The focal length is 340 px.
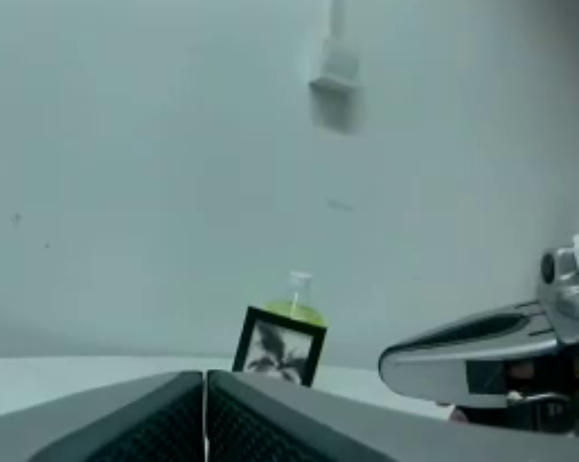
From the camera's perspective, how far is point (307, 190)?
67.6 centimetres

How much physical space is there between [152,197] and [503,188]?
0.998m

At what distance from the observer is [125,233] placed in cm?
52.3

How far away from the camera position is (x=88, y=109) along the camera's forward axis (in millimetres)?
468

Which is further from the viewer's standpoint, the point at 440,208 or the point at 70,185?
the point at 440,208

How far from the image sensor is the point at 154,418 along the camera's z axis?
0.074 meters

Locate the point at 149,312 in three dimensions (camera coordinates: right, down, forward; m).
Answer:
(-0.239, 0.147, 0.560)

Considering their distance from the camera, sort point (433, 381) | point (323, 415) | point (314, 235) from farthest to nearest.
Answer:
point (314, 235), point (433, 381), point (323, 415)

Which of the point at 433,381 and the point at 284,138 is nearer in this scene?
the point at 433,381

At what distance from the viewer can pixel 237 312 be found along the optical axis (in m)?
0.638

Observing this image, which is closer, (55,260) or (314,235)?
(55,260)

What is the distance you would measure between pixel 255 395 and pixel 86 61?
1.906 feet

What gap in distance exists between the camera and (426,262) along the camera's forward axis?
0.861 metres

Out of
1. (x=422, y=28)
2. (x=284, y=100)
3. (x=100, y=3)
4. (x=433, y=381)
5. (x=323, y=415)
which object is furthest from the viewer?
(x=422, y=28)

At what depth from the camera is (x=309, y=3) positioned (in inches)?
25.03

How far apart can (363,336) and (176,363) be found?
1.409ft

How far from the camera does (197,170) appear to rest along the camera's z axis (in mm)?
568

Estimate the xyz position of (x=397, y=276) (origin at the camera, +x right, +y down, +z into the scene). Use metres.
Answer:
(0.254, 0.106, 0.817)

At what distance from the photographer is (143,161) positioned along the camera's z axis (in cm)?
52.3

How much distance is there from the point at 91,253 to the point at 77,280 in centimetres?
5.3

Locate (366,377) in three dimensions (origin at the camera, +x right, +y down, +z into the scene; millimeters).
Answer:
(161, 293, 683)

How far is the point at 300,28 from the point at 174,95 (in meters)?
0.303

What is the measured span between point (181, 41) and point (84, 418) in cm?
61.1
